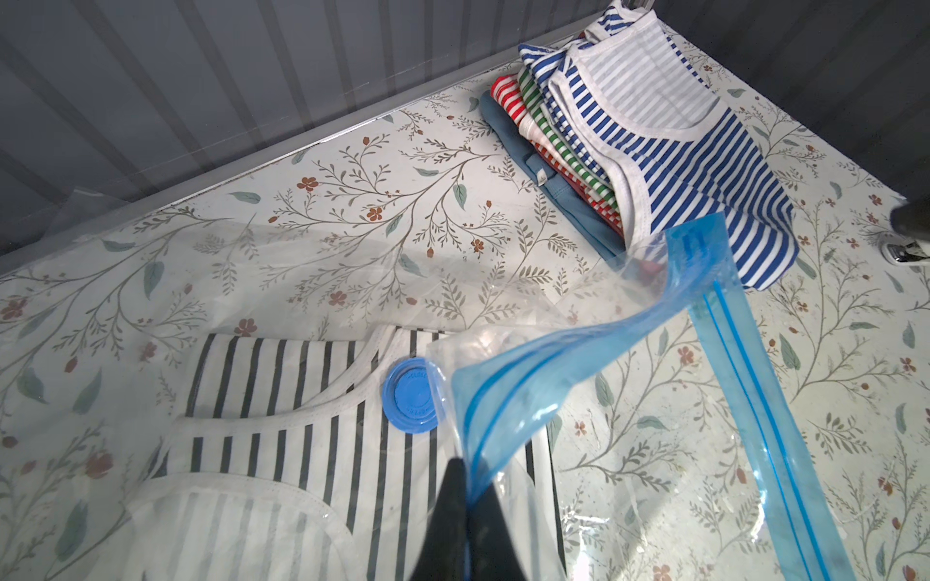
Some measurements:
- From this photo, how wide is the round blue cap?
(A) 7.9 centimeters
(B) 1.6 centimeters
(C) 3.6 centimeters
(D) 17.3 centimeters
- C
